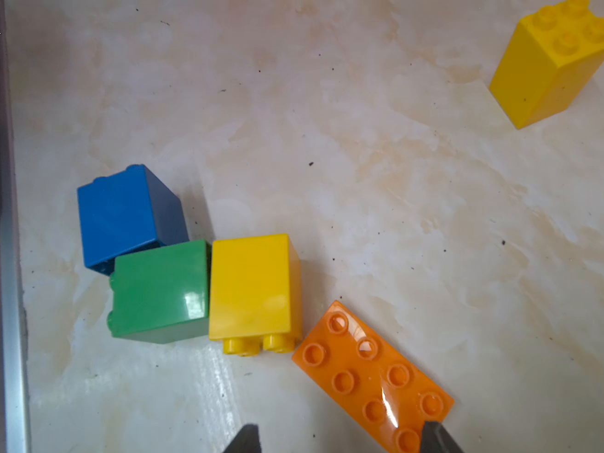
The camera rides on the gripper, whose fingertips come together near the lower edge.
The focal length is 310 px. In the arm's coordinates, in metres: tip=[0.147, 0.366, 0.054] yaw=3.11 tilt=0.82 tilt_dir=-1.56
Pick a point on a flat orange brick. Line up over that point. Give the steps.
Flat orange brick: pixel (371, 384)
Spot straight below the gripper: (342, 427)
Gap right in the image ≈ 0.012 m
Gap up in the image ≈ 0.016 m
Image right, in the arm's axes = (cos(yaw), sin(yaw)) = (cos(3.11), sin(3.11)) = (-1.000, 0.032)
Image up, in the arm's axes = (-sin(yaw), cos(yaw)) = (-0.032, -1.000)
Move = gap right × image right + gap up × image up = 0.012 × (-1.000, 0.032) + 0.016 × (-0.032, -1.000) = (-0.013, -0.016) m
Target = tip + move = (0.147, 0.366) + (-0.013, -0.016) = (0.134, 0.350) m
Distance to move = √((-0.013)² + (-0.016)²) = 0.021 m
Lined up before the move (within 0.02 m)? 0.021 ≥ 0.02, so no
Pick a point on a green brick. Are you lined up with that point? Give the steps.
Green brick: pixel (158, 291)
Spot straight below the gripper: (342, 427)
Gap right in the image ≈ -0.074 m
Gap up in the image ≈ 0.048 m
Image right, in the arm's axes = (cos(yaw), sin(yaw)) = (cos(3.11), sin(3.11)) = (-1.000, 0.032)
Image up, in the arm's axes = (-sin(yaw), cos(yaw)) = (-0.032, -1.000)
Move = gap right × image right + gap up × image up = -0.074 × (-1.000, 0.032) + 0.048 × (-0.032, -1.000) = (0.072, -0.050) m
Target = tip + move = (0.147, 0.366) + (0.072, -0.050) = (0.219, 0.316) m
Distance to move = √(0.072² + (-0.050)²) = 0.088 m
Lined up (within 0.02 m)? 0.088 ≥ 0.02, so no
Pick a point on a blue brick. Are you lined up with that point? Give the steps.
Blue brick: pixel (127, 215)
Spot straight below the gripper: (342, 427)
Gap right in the image ≈ -0.095 m
Gap up in the image ≈ 0.080 m
Image right, in the arm's axes = (cos(yaw), sin(yaw)) = (cos(3.11), sin(3.11)) = (-1.000, 0.032)
Image up, in the arm's axes = (-sin(yaw), cos(yaw)) = (-0.032, -1.000)
Move = gap right × image right + gap up × image up = -0.095 × (-1.000, 0.032) + 0.080 × (-0.032, -1.000) = (0.092, -0.083) m
Target = tip + move = (0.147, 0.366) + (0.092, -0.083) = (0.239, 0.283) m
Distance to move = √(0.092² + (-0.083)²) = 0.124 m
Lined up (within 0.02 m)? 0.124 ≥ 0.02, so no
